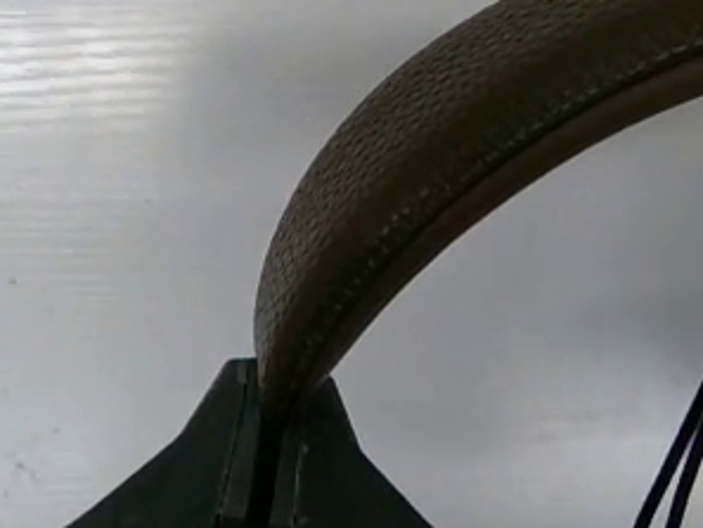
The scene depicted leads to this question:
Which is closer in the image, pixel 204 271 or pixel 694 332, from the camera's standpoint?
pixel 204 271

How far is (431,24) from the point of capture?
0.347 meters

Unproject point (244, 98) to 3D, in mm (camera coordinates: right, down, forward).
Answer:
(-39, -61, 342)

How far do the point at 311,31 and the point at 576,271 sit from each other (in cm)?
14.0

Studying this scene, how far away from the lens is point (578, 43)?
10.1cm

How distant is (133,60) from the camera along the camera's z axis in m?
0.333

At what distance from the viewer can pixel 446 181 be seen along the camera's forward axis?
0.333ft

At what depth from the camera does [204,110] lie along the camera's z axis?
34.0cm

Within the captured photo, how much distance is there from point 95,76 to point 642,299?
23.0cm

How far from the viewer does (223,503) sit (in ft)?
0.298

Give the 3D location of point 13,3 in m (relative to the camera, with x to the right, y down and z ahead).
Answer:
(-0.119, -0.091, 0.323)

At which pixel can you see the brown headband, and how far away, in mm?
(557, 62), 100 mm

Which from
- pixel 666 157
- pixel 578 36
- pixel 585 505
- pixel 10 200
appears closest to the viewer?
pixel 578 36

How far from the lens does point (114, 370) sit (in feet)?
1.162

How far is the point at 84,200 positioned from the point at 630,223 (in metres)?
0.212

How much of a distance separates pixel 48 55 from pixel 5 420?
13.9 centimetres

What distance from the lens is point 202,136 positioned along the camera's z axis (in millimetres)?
342

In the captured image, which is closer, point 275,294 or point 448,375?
point 275,294
